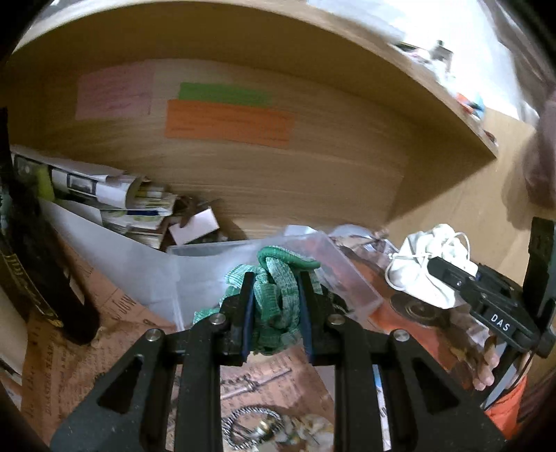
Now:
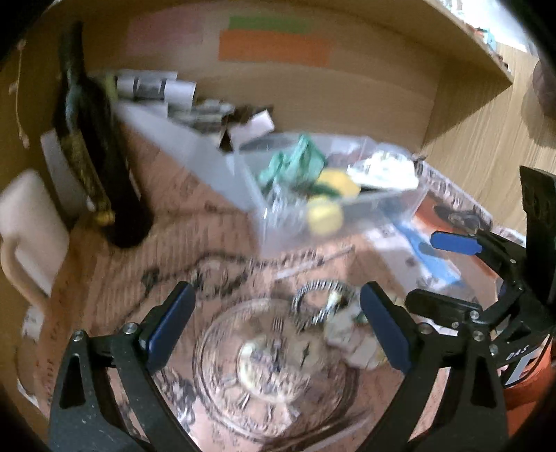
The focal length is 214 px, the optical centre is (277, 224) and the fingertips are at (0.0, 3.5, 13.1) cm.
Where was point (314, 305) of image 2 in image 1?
[246, 427]
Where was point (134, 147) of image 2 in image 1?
[71, 256]
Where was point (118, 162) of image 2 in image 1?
[55, 276]
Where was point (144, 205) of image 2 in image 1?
[90, 306]
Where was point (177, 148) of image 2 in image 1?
[112, 258]
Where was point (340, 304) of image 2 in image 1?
[266, 436]
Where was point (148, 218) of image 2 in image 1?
[95, 317]
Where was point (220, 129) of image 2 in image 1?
[159, 231]
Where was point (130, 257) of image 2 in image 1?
[81, 356]
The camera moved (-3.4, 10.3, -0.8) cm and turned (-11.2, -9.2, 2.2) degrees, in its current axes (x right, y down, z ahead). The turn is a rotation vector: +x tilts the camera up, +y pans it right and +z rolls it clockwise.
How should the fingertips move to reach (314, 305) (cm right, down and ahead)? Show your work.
Match in image 1: (246, 427)
Lens distortion: too large to triangulate
Depth ≈ 19.6 cm
Right of the camera ≈ 3.6 cm
Down from the camera ≈ 7.8 cm
From the fingertips = (right, down, depth) − fingertips = (3.6, 7.8, 19.6) − (0.0, 3.5, 13.1) = (3.6, 4.3, 6.5) cm
If I closed now, would that point be between the fingertips? no
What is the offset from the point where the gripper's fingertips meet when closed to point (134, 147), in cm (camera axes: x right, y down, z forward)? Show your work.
Match in image 1: (71, 256)
Lens distortion: too large to triangulate
Depth ≈ 20.4 cm
Right of the camera ≈ -17.4 cm
Down from the camera ≈ -9.3 cm
From the fingertips = (right, down, depth) − fingertips = (-17.4, -9.3, 20.4) − (0.0, 3.5, 13.1) = (-17.4, -12.8, 7.3) cm
If I closed now, would that point be between the fingertips? no
